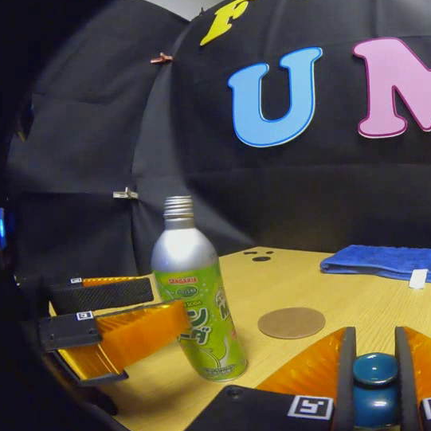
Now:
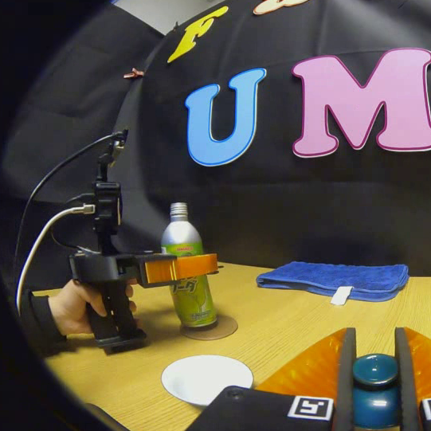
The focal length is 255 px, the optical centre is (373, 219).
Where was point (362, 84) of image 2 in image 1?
[429, 67]
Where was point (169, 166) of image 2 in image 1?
[210, 149]
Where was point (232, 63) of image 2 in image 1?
[280, 42]
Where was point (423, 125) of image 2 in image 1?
out of view
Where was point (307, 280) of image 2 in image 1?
[377, 264]
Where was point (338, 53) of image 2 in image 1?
[401, 36]
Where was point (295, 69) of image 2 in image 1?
[356, 49]
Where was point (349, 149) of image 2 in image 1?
[418, 131]
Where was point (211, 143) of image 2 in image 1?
[262, 123]
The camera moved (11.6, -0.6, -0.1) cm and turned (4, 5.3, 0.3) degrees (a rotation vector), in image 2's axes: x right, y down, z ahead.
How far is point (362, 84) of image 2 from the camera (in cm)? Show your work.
In image 1: (429, 67)
Lens distortion: too large to triangulate
Estimated depth ≈ 57.2 cm
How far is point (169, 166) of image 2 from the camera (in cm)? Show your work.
In image 1: (210, 149)
Lens distortion: too large to triangulate
Estimated depth ≈ 70.1 cm
